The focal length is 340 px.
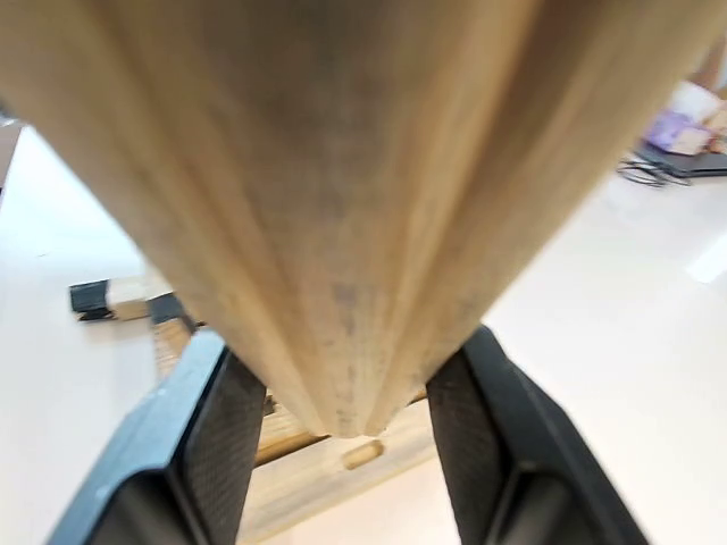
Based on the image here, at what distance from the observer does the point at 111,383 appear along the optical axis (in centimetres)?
24.8

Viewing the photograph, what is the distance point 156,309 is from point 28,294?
0.410ft

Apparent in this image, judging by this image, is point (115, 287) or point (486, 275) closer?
point (486, 275)

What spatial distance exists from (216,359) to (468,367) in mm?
50

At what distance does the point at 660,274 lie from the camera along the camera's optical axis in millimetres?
452

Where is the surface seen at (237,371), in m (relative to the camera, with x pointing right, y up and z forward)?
(-0.025, -0.017, 0.074)

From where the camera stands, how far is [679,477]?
0.876ft

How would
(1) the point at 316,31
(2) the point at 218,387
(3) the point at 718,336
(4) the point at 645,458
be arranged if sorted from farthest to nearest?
(3) the point at 718,336, (4) the point at 645,458, (2) the point at 218,387, (1) the point at 316,31

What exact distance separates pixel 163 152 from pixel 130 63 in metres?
0.01

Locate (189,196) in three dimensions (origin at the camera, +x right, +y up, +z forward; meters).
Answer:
(-0.022, 0.013, 0.046)

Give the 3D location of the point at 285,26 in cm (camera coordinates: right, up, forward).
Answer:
(-0.8, 2.9, 3.8)

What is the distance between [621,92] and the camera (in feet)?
0.14

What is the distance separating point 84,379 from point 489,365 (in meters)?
0.29

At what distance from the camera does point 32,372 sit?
0.24 meters

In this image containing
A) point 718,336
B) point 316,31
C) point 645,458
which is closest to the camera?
point 316,31

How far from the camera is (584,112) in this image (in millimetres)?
42

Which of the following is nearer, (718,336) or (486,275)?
(486,275)

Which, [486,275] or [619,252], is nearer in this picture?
[486,275]

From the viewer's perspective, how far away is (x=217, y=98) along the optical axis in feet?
0.14

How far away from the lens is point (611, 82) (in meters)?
0.04

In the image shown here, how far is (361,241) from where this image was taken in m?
0.05

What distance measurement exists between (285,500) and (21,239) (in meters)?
0.35
